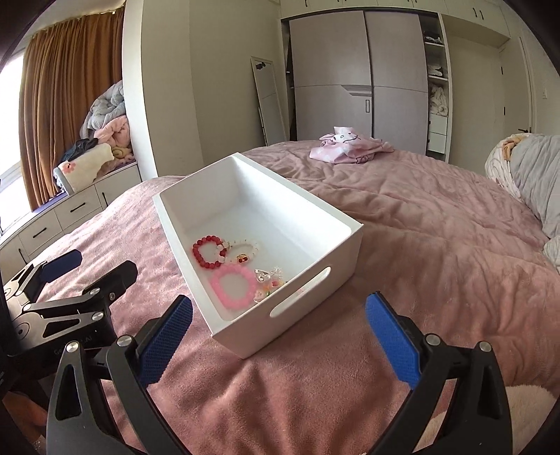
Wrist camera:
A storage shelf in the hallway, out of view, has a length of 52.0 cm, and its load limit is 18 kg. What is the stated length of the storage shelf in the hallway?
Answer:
52.0 cm
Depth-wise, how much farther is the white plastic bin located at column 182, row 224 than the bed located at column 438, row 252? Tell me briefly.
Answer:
Depth difference is 4.6 inches.
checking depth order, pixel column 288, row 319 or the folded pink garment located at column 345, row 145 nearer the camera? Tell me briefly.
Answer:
Going with pixel column 288, row 319.
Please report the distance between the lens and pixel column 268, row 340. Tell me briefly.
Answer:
Somewhere near 8.8 inches.
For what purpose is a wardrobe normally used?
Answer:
A wardrobe is normally used for storing clothes.
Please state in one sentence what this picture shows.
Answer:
The picture shows a white open container holding a few beaded loops, resting on a bed in a bedroom, with black and blue gripper parts at the edges.
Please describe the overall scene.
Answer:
The scene is a bedroom in which a large bed with a wrinkled pinkish-brown cover fills much of the view. A white container with small beaded items inside rests on the bed, and black gripper parts with blue tips reach in from the lower edges. Grey and white wardrobes stand in the background, while a brown curtain and a pile of fabric on drawers appear at the left.
